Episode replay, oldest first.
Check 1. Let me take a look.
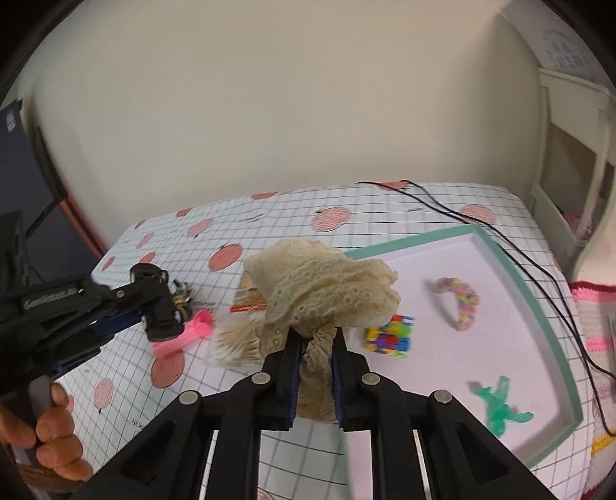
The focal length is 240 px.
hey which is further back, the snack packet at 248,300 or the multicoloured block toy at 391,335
The snack packet
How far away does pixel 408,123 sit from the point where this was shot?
Approximately 14.6 inches
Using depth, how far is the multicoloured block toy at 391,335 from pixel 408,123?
Approximately 16.0 inches
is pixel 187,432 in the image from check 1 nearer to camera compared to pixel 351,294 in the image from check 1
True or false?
True
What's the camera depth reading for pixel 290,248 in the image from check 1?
Approximately 5.5 inches
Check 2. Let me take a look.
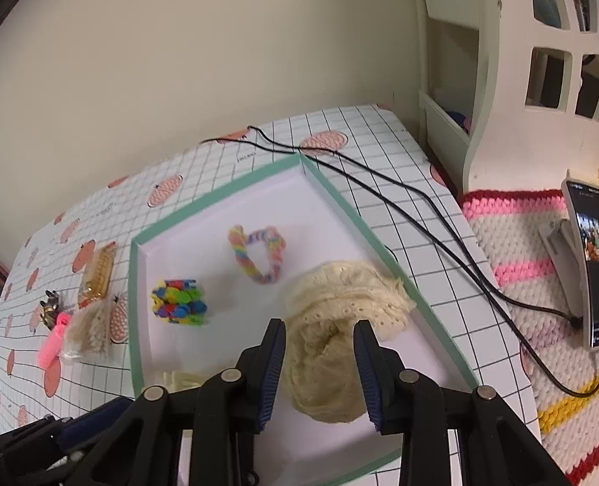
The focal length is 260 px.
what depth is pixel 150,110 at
Approximately 16.3 inches
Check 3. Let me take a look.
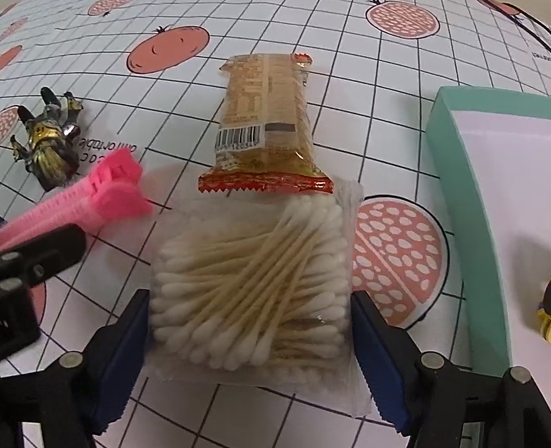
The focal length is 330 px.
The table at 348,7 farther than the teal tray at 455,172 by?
Approximately 4.0 inches
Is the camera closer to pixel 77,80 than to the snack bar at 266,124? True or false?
False
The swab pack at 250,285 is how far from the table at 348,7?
Approximately 9.8 inches
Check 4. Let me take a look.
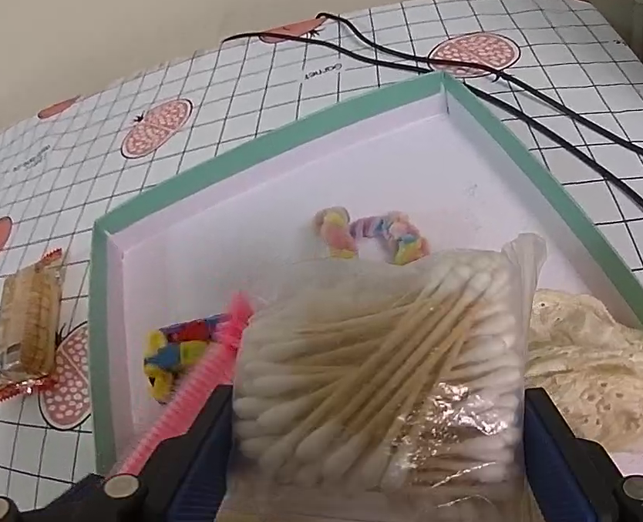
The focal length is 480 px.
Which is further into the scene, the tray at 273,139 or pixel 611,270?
The tray at 273,139
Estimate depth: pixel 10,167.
Approximately 17.1 inches
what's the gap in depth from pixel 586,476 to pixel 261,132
Approximately 9.7 inches
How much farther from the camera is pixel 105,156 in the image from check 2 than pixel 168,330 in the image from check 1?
12.6 inches
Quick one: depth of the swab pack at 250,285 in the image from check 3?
Approximately 4.2 inches
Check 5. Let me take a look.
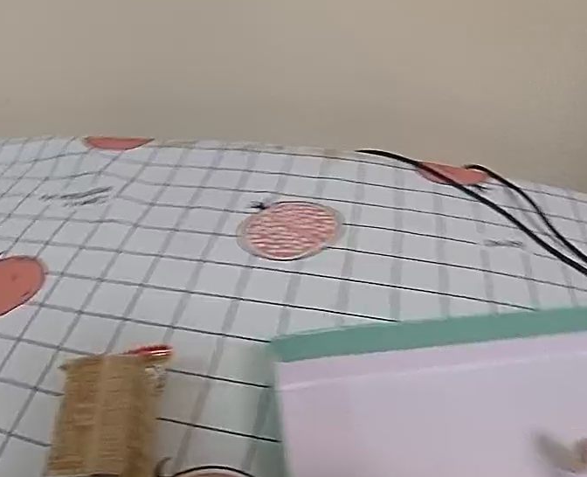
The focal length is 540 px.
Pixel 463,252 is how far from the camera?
Approximately 13.3 inches
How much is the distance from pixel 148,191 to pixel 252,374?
Approximately 7.8 inches
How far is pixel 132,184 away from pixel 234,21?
Approximately 6.7 inches
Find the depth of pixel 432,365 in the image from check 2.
Approximately 6.0 inches
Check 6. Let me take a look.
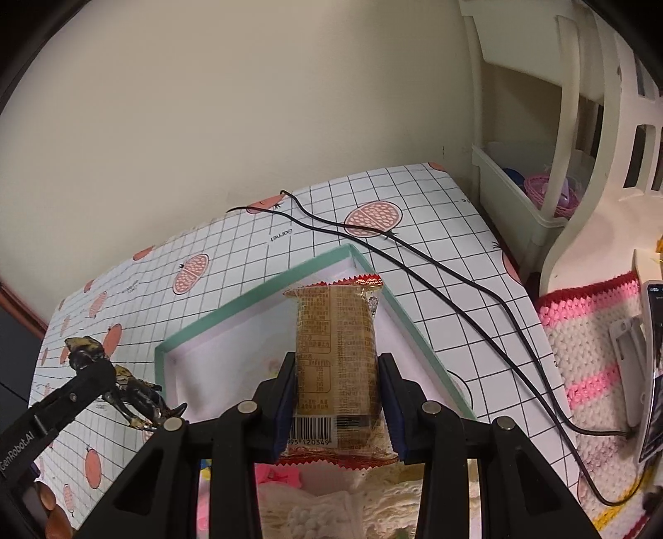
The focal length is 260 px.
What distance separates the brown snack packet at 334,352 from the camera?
Approximately 4.3 inches
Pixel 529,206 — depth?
Approximately 8.9 inches
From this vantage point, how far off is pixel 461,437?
Approximately 2.3 inches
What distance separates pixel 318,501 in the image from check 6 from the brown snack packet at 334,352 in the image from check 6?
Approximately 3.1 inches
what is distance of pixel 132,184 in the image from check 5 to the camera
Approximately 16.0 inches
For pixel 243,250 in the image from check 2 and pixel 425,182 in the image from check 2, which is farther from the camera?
Pixel 425,182 in the image from check 2
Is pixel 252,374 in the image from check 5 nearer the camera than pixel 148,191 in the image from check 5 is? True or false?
True
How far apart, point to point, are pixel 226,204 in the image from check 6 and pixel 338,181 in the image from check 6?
Approximately 8.4 inches
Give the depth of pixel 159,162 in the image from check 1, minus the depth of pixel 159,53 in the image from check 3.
14.0 inches
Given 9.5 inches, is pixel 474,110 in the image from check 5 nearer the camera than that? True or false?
False
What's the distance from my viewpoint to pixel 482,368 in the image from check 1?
Approximately 6.7 inches
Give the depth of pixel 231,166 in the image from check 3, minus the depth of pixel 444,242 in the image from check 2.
-3.0 inches
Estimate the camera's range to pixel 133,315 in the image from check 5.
Approximately 11.3 inches
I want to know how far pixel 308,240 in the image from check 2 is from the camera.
Approximately 9.6 inches
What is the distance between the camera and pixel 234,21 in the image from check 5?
Approximately 17.4 inches
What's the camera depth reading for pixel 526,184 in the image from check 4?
Approximately 8.3 inches
